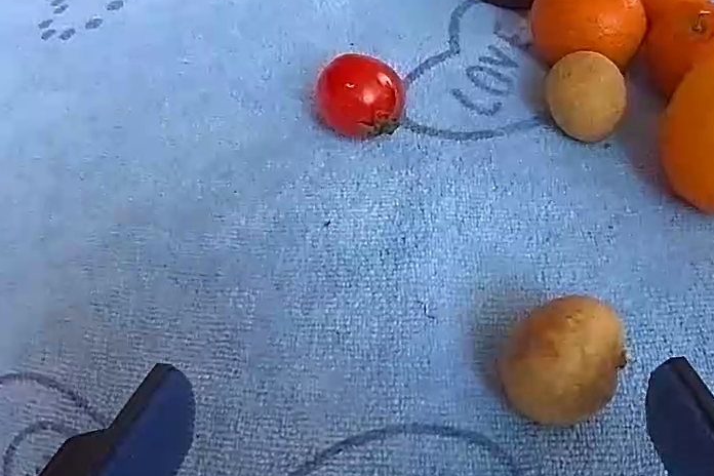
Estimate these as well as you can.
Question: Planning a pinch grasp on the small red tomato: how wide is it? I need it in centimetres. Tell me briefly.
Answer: About 2.6 cm, judging by the image.

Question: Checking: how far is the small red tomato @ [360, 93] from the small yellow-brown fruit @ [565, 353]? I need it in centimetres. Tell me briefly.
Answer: That's roughly 9.9 cm.

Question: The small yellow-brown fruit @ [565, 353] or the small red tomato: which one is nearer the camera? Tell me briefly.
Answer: The closer one is the small yellow-brown fruit.

